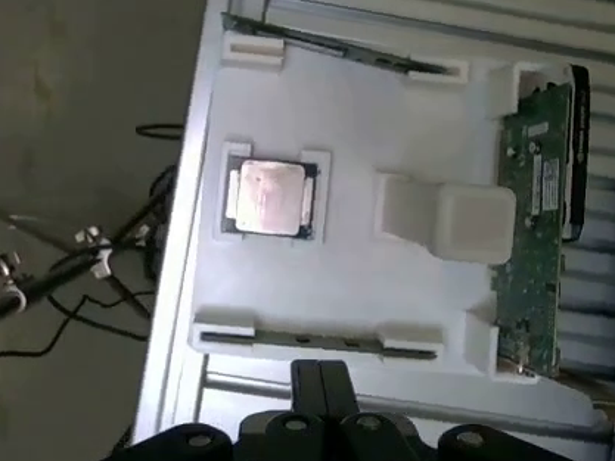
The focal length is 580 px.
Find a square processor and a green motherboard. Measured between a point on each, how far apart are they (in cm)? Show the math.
Square processor: at (269, 196), depth ≈ 33.5 cm
Green motherboard: at (534, 137), depth ≈ 30.7 cm
Offset across the image ≈ 14.5 cm
Depth offset = 33.5 - 30.7 = 2.8 cm
Distance = sqrt(offset across the image^2 + depth offset^2) = sqrt(14.5^2 + 2.8^2) = 14.8 cm
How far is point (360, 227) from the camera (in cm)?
35.0
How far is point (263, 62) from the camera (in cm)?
33.2
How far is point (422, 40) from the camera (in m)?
0.367
